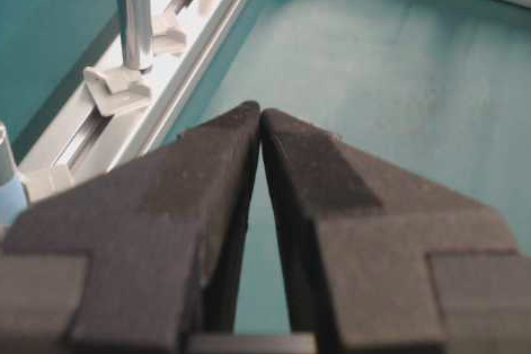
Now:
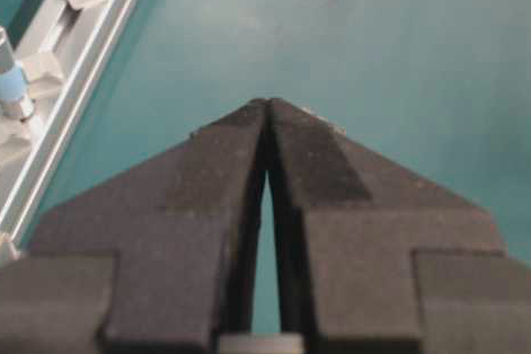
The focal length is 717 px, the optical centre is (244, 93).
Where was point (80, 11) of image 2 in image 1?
[110, 119]
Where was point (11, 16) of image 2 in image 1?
[28, 121]
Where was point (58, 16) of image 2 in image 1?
[81, 122]
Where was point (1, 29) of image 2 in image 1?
[2, 127]
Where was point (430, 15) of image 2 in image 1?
out of view
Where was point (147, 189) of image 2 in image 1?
on the gripper
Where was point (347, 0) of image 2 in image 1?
[435, 131]
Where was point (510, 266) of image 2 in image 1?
on the gripper
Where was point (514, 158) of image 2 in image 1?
out of view
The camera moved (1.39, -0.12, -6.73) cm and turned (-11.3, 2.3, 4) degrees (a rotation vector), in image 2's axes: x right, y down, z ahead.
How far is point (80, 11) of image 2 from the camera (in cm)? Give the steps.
In image 1: (110, 119)
Lens distortion: small
Corrected for the turn = (110, 119) rotated by (11.3, -2.3, -4) degrees = (75, -13)
Parallax in y = -13 − 11 = -24 px
Pixels from centre = -13 − 93 = -106 px
Depth = (focal length × move down − pixels from centre × move ahead) / parallax = (717 × (-0.12) − (-106) × (-6.73)) / (-24) = (-86.04 − 713.38) / (-24) = -799.42 / (-24) = 33.3 cm
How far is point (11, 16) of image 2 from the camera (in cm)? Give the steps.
In image 1: (28, 121)
Lens distortion: small
Corrected for the turn = (28, 121) rotated by (11.3, -2.3, -4) degrees = (-9, -5)
Parallax in y = -5 − 16 = -21 px
Pixels from centre = -5 − 93 = -98 px
Depth = (focal length × move down − pixels from centre × move ahead) / parallax = (717 × (-0.12) − (-98) × (-6.73)) / (-21) = (-86.04 − 659.54) / (-21) = -745.58 / (-21) = 35.5 cm
